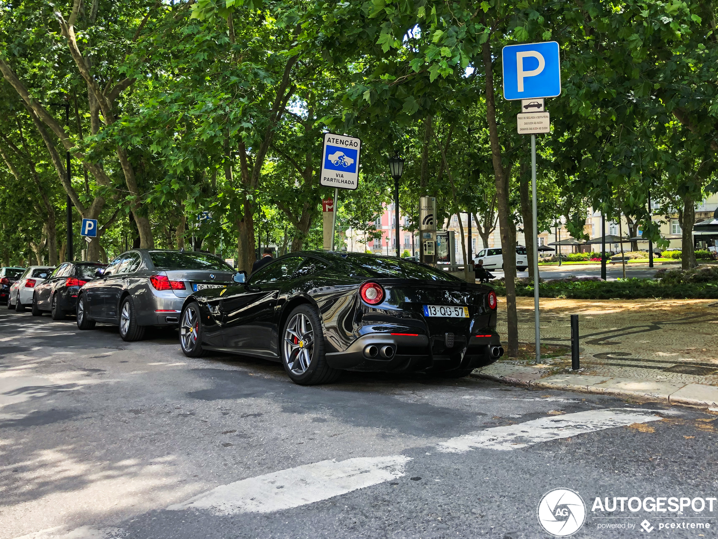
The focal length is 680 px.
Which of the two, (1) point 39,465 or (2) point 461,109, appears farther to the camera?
(2) point 461,109

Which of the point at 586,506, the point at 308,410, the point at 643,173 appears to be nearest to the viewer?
the point at 586,506

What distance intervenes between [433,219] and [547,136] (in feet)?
20.9

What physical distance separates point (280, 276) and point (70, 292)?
35.7 feet

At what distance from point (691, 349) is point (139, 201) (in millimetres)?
13670

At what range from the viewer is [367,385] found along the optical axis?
7152 millimetres

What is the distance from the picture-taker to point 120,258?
1291cm

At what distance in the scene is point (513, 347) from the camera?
9.13m

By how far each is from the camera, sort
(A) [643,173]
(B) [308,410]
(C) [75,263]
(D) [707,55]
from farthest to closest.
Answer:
1. (C) [75,263]
2. (D) [707,55]
3. (A) [643,173]
4. (B) [308,410]

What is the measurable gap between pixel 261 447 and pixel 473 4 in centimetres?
619

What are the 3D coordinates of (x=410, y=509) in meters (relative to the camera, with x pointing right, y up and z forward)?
(0.26, -1.21, 3.43)

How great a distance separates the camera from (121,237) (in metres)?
55.4

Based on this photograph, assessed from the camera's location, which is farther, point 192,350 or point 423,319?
point 192,350

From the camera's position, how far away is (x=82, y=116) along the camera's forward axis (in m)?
30.2

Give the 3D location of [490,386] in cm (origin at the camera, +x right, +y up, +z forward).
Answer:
(140, -124, 726)

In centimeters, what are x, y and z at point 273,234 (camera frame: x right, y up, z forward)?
(-807, 324, 6425)

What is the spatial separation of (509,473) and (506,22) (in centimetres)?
746

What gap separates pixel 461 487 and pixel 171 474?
1.76 m

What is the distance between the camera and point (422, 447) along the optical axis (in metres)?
4.57

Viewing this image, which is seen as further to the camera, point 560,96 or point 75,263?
point 75,263

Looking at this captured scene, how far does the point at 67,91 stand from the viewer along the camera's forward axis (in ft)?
88.0

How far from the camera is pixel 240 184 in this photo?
16234 mm

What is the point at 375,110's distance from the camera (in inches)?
348
